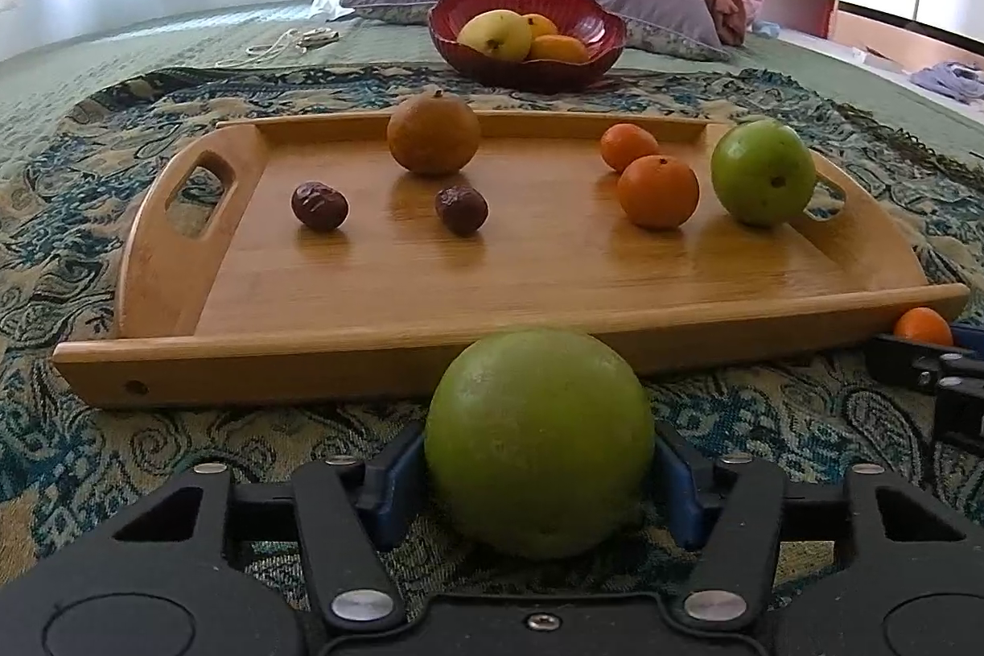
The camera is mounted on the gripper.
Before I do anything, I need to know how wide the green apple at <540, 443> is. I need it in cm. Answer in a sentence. The real-world width of the green apple at <540, 443> is close to 5 cm.
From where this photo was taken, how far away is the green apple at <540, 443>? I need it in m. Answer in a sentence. The distance from the camera to the green apple at <540, 443> is 0.12 m.
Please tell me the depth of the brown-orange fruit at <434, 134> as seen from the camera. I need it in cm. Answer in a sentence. In camera coordinates, the brown-orange fruit at <434, 134> has a depth of 31 cm.
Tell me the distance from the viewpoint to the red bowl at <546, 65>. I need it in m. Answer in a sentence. The camera is separated from the red bowl at <546, 65> by 0.55 m.
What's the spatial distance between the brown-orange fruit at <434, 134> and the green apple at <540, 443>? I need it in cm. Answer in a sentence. The brown-orange fruit at <434, 134> and the green apple at <540, 443> sit about 23 cm from each other.
